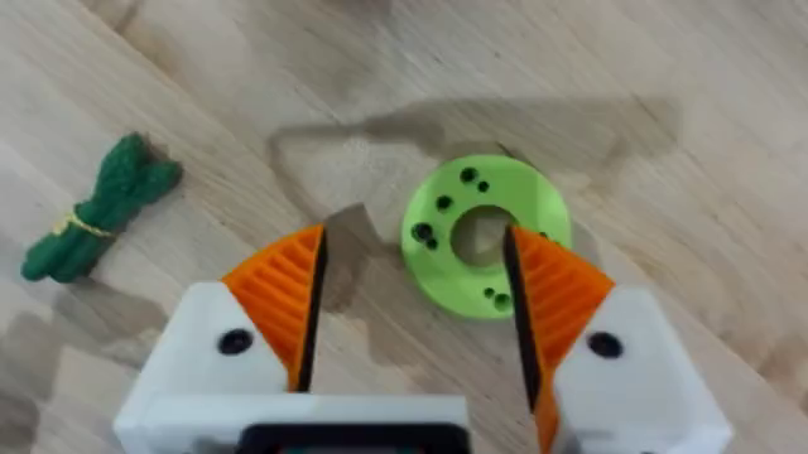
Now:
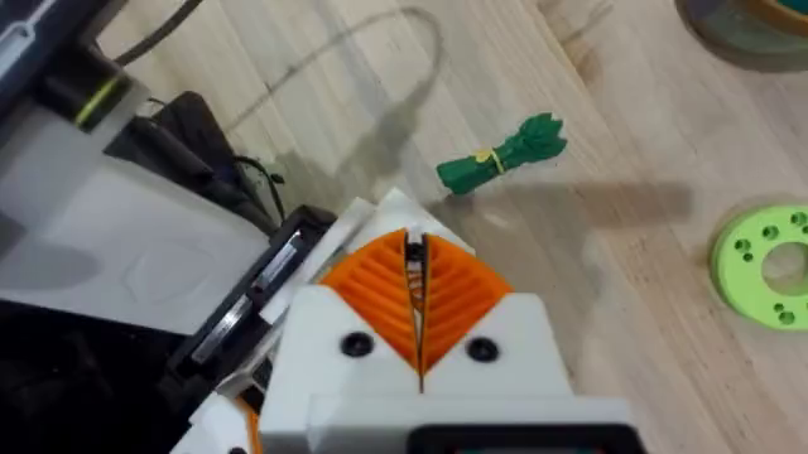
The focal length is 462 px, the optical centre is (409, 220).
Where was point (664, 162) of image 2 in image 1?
[308, 149]
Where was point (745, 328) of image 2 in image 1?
[478, 321]
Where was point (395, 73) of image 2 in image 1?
out of view
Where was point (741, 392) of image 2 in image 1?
[502, 396]
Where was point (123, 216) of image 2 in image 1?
out of view
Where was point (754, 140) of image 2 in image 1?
[400, 87]
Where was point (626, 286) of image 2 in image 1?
[328, 319]
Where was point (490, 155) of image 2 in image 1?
[70, 222]
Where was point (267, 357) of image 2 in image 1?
out of view
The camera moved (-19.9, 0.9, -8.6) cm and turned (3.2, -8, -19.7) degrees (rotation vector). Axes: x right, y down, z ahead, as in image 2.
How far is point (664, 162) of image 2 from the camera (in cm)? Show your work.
Match in image 1: (308, 149)
Lens distortion: small
Without the rotation = (308, 149) rotated by (-3.2, 8, 19.7) degrees = (398, 157)
Shift in x = 398 - 664 = -266 px
Pixels from centre = 398 - 409 = -11 px
Depth = (focal length · move right - pixels from centre · move ahead) / shift = (462 · (-19.9) - (-11) · (-8.6)) / (-266) = (-9193.8 - 94.6) / (-266) = -9288.4 / (-266) = 34.9 cm
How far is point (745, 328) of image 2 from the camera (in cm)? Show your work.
Match in image 1: (478, 321)
Lens distortion: small
Without the rotation = (478, 321) rotated by (-3.2, 8, 19.7) degrees = (501, 380)
Shift in x = 501 - 745 = -244 px
Pixels from centre = 501 - 409 = 92 px
Depth = (focal length · move right - pixels from centre · move ahead) / shift = (462 · (-19.9) - 92 · (-8.6)) / (-244) = (-9193.8 - (-791.2)) / (-244) = -8402.6 / (-244) = 34.4 cm
